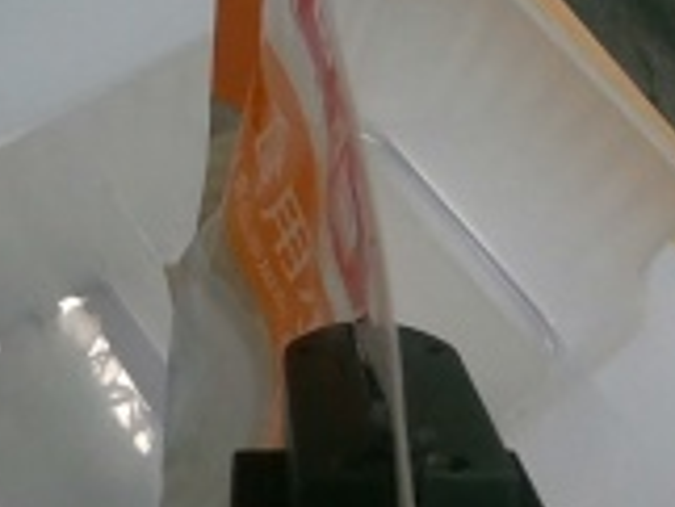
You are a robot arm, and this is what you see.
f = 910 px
Compared with the spot at x=450, y=199, is the spot at x=589, y=203 closer to the camera?
a: No b: Yes
b
i need the depth for the spot at x=85, y=178
a: 56.7 cm b: 39.5 cm c: 19.2 cm d: 27.6 cm
d
How far away does the spot at x=312, y=504 sit from the point where this was shot?
a: 25.0 cm b: 7.7 cm c: 13.9 cm d: 4.3 cm
b
Could you check which is nearer to the camera, the spot at x=672, y=458 or the spot at x=412, y=492?
a: the spot at x=672, y=458 b: the spot at x=412, y=492
b
i need the depth for the spot at x=27, y=387
a: 209.0 cm b: 29.9 cm c: 57.2 cm d: 109.3 cm
b
In the actual world, the spot at x=589, y=203 is how far from the spot at x=450, y=199?
a: 4.3 cm b: 6.4 cm
b
Based on this photo, what's the distance between the spot at x=312, y=504 and the spot at x=672, y=458?
a: 3.7 cm b: 30.5 cm c: 15.1 cm d: 7.5 cm
b
how far between the spot at x=412, y=492 and the spot at x=85, y=178
a: 44.6 cm b: 22.0 cm c: 10.8 cm d: 5.3 cm
b
